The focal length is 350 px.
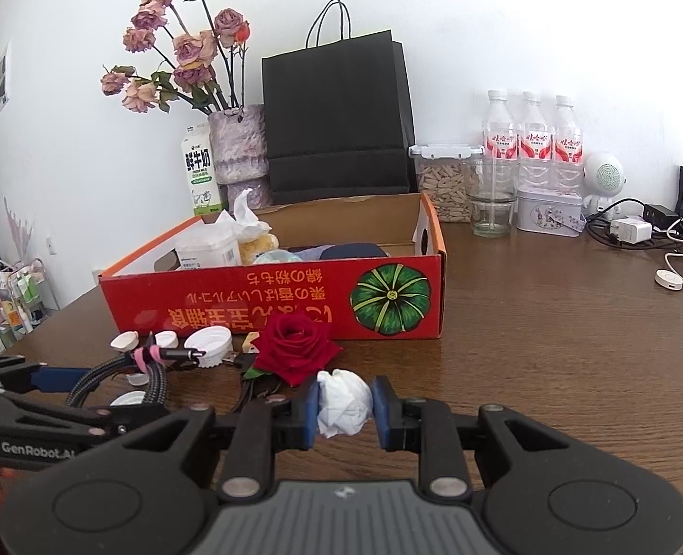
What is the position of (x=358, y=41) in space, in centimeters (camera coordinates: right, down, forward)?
(2.6, -38.6, 48.3)

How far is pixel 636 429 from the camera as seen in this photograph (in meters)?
0.147

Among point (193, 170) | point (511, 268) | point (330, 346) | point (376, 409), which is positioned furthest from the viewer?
point (193, 170)

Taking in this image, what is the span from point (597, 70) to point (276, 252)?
2.141 feet

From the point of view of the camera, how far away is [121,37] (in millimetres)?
724

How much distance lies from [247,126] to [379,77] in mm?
264

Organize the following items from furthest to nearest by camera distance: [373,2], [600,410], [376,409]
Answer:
[373,2]
[600,410]
[376,409]

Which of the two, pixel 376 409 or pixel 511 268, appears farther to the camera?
pixel 511 268

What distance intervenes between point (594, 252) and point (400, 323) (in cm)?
34.1

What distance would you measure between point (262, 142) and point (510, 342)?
1.879ft

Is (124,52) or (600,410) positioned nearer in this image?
(600,410)

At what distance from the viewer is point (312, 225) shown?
48.3 centimetres

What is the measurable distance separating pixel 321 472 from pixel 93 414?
0.400 feet

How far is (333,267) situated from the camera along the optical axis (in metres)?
0.253

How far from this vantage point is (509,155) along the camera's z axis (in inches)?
20.60

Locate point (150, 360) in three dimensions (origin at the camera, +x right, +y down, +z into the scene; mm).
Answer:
(-133, 55, 215)

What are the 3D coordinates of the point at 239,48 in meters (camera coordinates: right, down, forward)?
(-0.157, -0.357, 0.447)

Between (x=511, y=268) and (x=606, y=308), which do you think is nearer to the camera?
(x=606, y=308)

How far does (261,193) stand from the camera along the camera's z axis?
68.2 centimetres

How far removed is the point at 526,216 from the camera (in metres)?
0.489

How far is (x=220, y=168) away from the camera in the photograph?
0.651 metres

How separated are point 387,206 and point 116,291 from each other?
0.340 m

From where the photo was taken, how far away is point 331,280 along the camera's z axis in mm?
258
